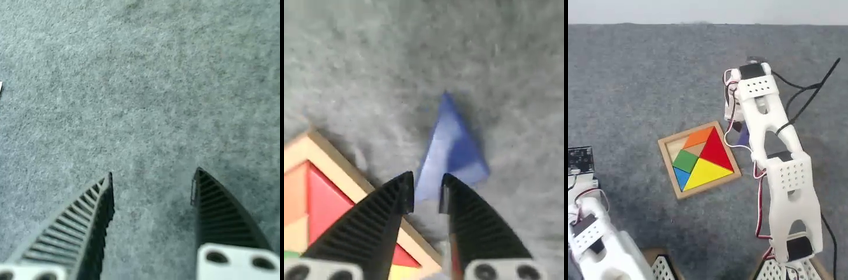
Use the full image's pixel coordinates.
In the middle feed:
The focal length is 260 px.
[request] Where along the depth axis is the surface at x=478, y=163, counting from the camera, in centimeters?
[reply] 13.6 centimeters.
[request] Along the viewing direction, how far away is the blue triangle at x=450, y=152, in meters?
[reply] 0.134 meters.
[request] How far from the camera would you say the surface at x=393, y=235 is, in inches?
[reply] 4.0 inches.
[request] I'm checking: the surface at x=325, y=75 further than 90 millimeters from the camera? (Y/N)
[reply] Y.
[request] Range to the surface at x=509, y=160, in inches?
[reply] 5.4 inches.
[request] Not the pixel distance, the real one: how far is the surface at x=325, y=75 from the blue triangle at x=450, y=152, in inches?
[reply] 2.7 inches.
